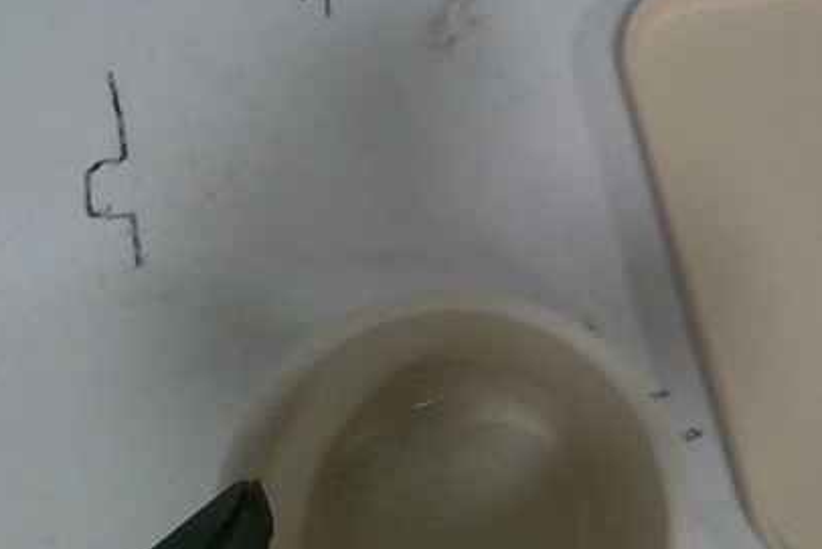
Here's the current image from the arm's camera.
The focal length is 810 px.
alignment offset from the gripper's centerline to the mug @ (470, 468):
Left: 20mm, then down: 92mm.
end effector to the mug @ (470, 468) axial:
111mm.
